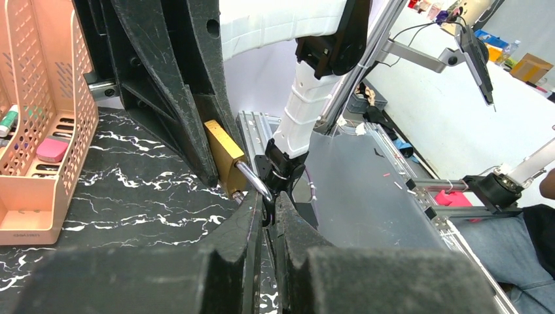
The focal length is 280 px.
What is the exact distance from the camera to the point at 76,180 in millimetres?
534

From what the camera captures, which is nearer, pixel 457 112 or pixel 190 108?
pixel 190 108

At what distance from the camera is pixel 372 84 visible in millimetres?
3145

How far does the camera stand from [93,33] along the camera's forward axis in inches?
5.76

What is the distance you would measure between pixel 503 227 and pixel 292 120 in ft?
2.867

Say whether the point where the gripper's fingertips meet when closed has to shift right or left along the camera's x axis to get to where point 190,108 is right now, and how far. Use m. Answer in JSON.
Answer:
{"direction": "left", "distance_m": 0.039}

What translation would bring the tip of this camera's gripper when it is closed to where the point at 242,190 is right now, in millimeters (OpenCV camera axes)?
(-13, -1, 0)

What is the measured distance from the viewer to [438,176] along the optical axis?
2.416 meters

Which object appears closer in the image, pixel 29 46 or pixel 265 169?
pixel 29 46

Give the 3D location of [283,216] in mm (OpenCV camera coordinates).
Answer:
(4, 20, 103)

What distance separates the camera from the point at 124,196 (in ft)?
1.797

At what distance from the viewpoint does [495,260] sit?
860 mm

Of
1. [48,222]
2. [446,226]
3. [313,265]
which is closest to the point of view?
[313,265]

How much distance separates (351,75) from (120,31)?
30.97 inches

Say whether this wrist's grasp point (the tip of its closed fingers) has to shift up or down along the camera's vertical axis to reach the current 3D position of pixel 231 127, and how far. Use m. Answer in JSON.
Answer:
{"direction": "up", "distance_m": 0.035}

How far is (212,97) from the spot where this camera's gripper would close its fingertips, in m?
0.059

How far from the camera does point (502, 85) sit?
6.555 feet

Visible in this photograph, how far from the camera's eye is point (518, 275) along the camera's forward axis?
0.832 m

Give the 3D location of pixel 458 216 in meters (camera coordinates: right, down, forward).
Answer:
(0.569, 0.174, 0.856)

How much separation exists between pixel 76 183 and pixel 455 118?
2.603 meters

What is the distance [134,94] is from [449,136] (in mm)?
2685

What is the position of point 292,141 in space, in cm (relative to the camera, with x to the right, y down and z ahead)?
(3.9, -3.5, 55.4)

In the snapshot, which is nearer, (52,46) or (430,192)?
(52,46)

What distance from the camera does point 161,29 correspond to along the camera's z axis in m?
0.132

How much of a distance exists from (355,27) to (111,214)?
509 millimetres

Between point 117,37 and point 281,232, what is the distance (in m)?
0.128

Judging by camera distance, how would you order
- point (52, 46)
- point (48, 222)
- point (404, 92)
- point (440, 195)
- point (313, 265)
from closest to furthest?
point (313, 265) → point (48, 222) → point (52, 46) → point (440, 195) → point (404, 92)
